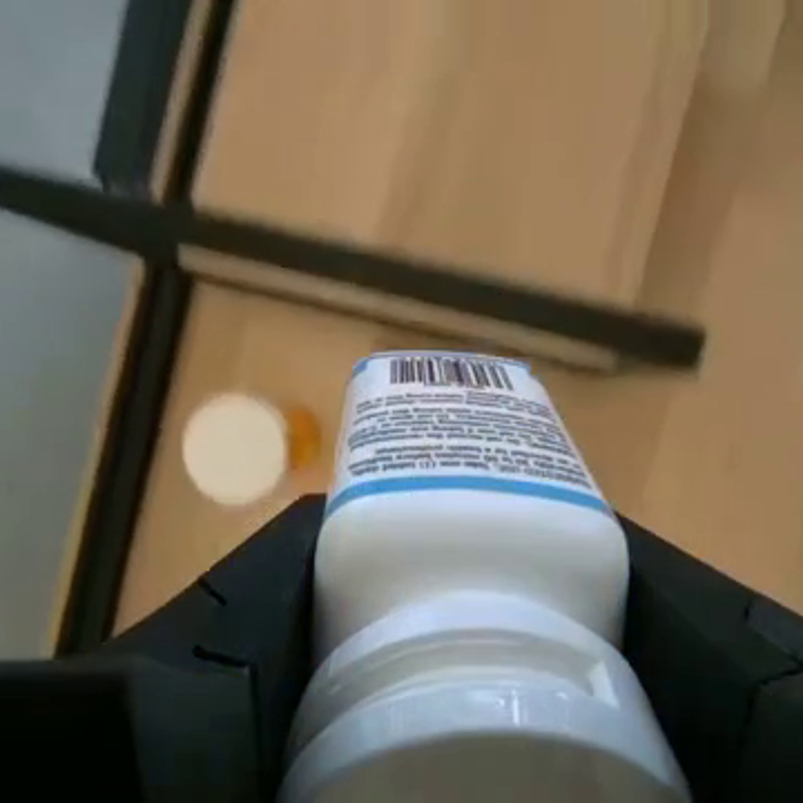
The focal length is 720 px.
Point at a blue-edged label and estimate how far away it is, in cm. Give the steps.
Location: (449, 427)
Opposite edges: (340, 432), (566, 434)
Size in the image = √((566 - 340)² + (434 - 432)²) = 226 px
Actual size ≈ 3.3 cm
Depth = focal length × actual size / size in the image = 720 × 3.3 / 226 = 10.5 cm
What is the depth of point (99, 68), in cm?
122.5
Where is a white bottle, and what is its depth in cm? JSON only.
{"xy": [473, 703], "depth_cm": 6.2}
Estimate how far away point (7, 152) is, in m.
1.257
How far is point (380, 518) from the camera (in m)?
0.083
